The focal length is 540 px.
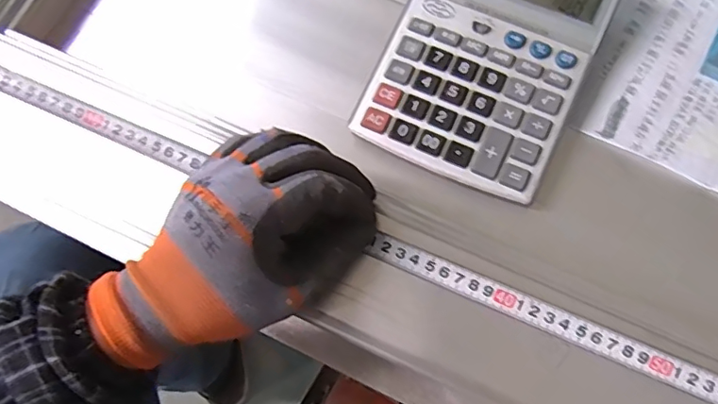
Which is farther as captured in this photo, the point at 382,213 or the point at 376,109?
the point at 376,109

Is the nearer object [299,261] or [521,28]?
[299,261]

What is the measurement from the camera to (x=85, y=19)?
0.488 meters

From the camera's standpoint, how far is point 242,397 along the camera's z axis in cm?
92.4

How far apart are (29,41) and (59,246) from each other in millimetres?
168

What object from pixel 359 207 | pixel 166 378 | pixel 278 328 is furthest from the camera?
pixel 166 378

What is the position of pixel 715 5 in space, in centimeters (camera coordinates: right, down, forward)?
(28.3, -15.6, 40.1)

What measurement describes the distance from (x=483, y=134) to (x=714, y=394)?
222 millimetres

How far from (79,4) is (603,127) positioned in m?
0.428

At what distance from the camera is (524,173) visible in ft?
1.216

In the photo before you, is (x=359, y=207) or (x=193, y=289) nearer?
(x=193, y=289)

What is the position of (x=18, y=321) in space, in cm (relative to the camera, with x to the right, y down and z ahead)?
(-16.8, 6.1, 29.4)

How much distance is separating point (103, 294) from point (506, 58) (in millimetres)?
304

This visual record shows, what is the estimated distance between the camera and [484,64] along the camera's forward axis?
395mm

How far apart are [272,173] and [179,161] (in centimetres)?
9.7

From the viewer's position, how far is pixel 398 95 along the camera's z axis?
401 mm

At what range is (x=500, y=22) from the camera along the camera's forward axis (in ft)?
1.317

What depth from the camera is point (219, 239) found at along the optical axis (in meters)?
0.290

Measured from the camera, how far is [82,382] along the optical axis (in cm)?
28.4

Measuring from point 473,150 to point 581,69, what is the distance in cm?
10.2

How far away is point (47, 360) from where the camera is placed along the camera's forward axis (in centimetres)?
28.1

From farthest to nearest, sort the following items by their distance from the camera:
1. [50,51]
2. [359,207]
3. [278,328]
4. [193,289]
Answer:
1. [50,51]
2. [278,328]
3. [359,207]
4. [193,289]

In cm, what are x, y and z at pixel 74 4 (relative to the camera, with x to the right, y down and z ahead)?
(-22.2, -15.6, 47.6)
